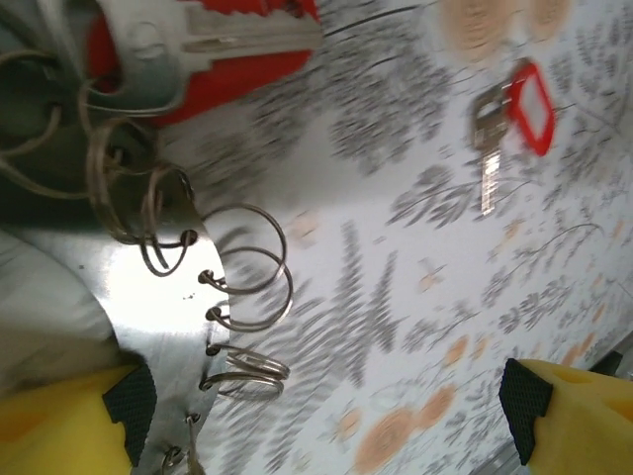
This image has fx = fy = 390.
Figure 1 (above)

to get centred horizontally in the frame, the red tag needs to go left.
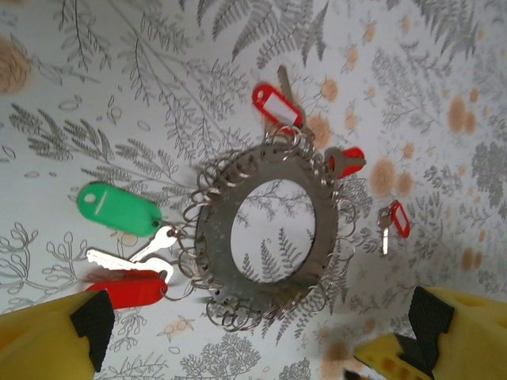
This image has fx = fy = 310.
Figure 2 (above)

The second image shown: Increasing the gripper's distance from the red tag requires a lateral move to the right.
